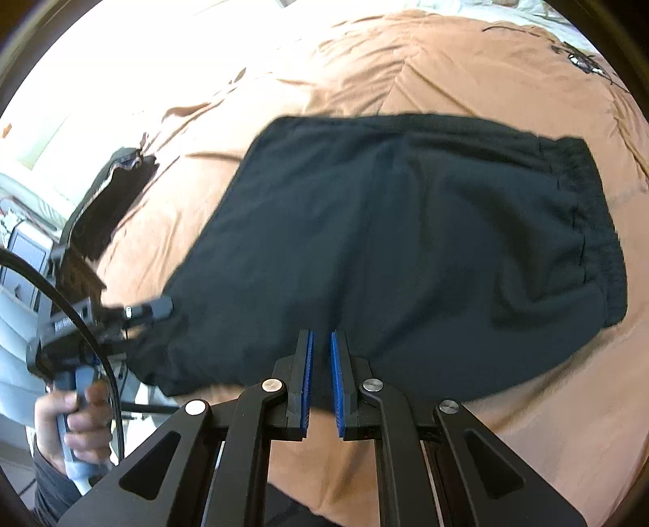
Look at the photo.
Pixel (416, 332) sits 17 centimeters from the camera.
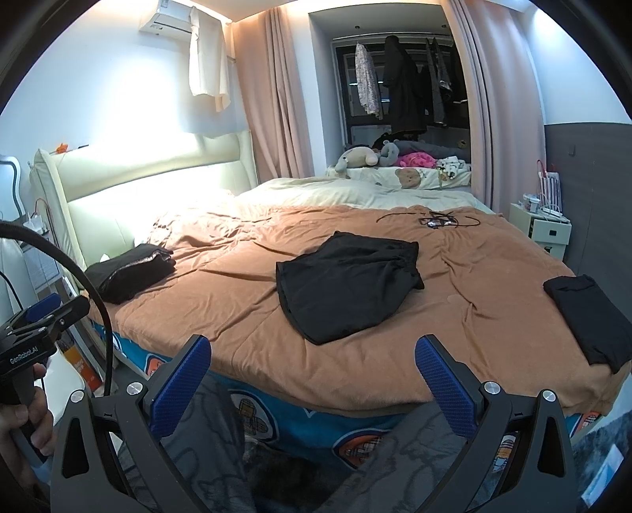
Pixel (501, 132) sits 127 centimeters from the camera.
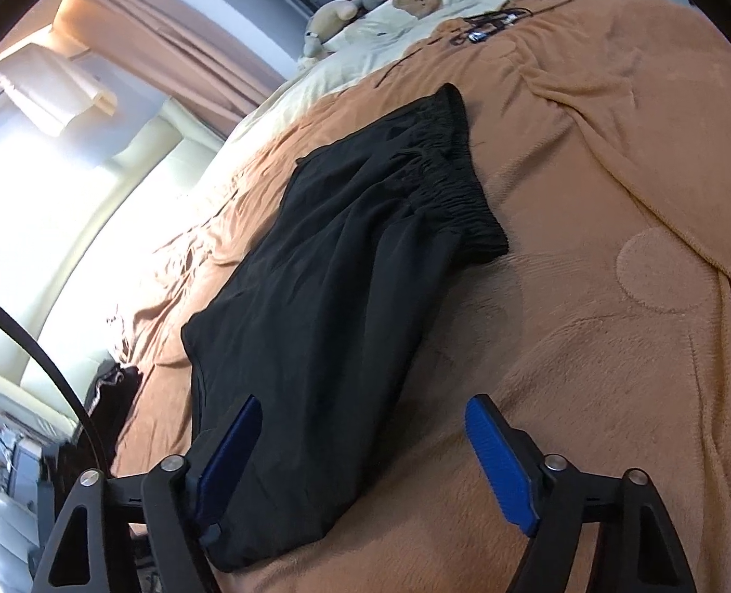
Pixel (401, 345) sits 17 centimeters from the camera.
